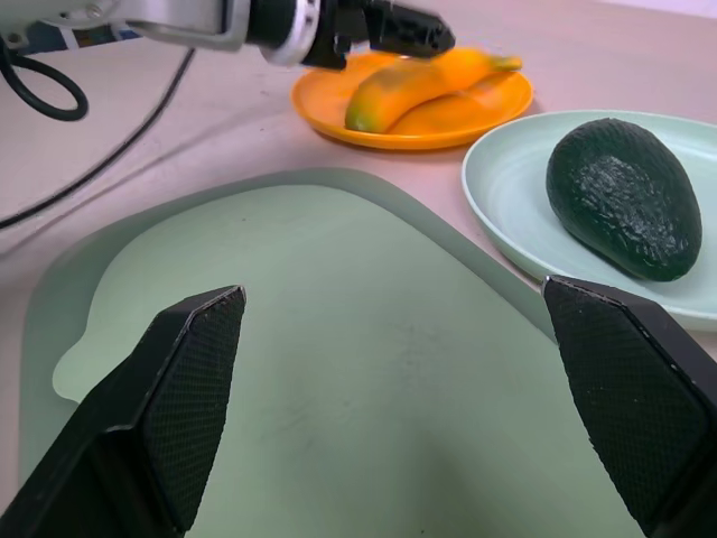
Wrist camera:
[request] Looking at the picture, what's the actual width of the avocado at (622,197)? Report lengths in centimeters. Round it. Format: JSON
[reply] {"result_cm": 8}
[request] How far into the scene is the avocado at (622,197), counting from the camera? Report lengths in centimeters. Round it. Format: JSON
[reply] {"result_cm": 21}
